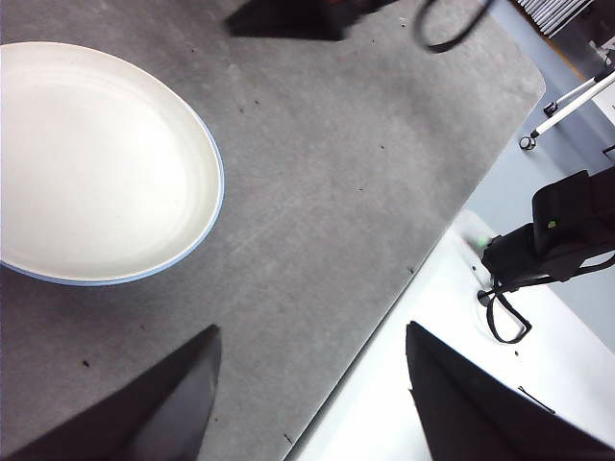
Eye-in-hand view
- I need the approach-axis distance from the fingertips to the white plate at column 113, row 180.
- 21.1 centimeters.
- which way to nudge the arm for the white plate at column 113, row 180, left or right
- Left.
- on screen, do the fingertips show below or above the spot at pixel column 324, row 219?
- Below.
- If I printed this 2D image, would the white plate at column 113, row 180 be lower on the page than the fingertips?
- No.
